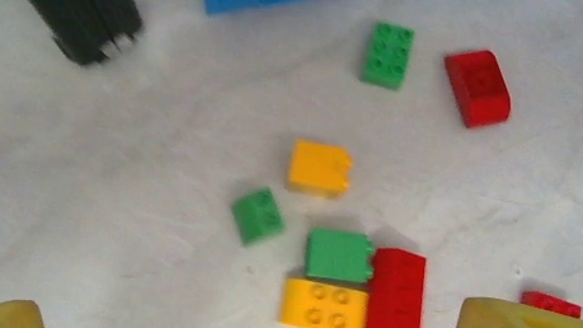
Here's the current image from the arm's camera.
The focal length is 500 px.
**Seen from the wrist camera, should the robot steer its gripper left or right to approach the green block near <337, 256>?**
right

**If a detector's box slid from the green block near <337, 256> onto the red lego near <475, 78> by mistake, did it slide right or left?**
right

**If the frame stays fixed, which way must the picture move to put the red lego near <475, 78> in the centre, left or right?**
left

